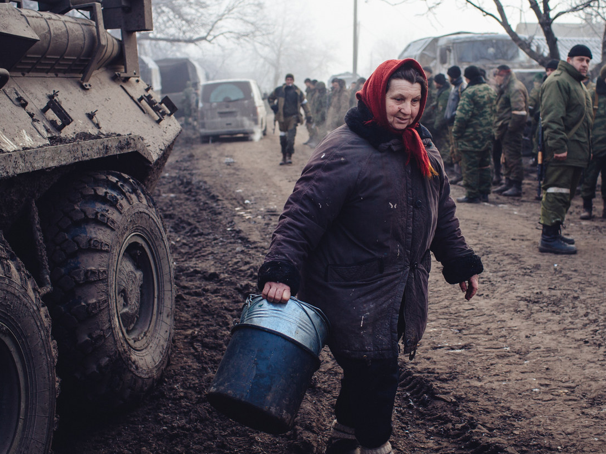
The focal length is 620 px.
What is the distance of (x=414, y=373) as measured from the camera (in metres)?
3.56

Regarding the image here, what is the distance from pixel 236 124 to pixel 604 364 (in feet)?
49.5

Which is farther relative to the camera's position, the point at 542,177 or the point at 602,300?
the point at 542,177

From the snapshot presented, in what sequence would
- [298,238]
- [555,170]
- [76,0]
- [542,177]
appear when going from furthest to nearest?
1. [542,177]
2. [555,170]
3. [76,0]
4. [298,238]

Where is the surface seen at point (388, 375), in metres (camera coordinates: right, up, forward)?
(0.34, -0.58, 2.45)

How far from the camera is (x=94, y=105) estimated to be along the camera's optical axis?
11.9 feet

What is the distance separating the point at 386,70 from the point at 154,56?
55742 millimetres

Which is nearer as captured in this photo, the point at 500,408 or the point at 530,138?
the point at 500,408

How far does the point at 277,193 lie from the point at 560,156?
491cm

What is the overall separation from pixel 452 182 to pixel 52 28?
8.65 m

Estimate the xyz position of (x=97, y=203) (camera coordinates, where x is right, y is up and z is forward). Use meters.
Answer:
(-0.99, 0.12, 3.06)

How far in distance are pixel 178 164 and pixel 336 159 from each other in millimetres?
11732

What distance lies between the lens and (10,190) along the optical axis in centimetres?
262

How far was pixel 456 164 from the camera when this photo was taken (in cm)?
1194

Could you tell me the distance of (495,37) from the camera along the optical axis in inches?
566

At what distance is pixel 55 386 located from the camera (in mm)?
2496

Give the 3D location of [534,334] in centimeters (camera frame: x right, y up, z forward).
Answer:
(152, -71, 402)

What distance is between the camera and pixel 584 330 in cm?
404

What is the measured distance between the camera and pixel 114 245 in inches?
119

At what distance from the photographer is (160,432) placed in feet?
9.93

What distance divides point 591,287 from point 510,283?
0.63m

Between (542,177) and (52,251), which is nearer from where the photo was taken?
(52,251)

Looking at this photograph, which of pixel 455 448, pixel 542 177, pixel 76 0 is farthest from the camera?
pixel 542 177
